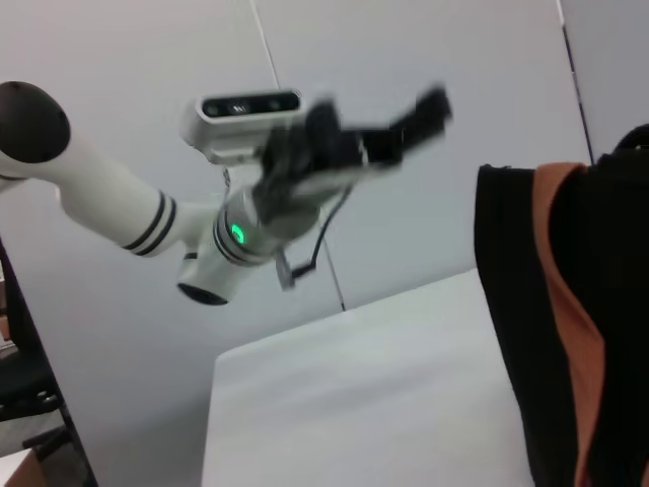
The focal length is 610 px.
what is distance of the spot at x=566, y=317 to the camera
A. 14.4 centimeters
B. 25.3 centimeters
B.

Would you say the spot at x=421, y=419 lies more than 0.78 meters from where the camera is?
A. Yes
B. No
B.

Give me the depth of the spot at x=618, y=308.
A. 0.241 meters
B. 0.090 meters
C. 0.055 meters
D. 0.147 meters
A.

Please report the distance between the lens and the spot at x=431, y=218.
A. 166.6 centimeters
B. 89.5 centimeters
B.

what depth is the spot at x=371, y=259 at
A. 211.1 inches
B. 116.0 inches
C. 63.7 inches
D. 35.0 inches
D.

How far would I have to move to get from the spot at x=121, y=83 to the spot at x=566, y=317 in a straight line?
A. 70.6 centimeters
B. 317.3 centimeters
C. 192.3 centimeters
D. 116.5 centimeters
A.

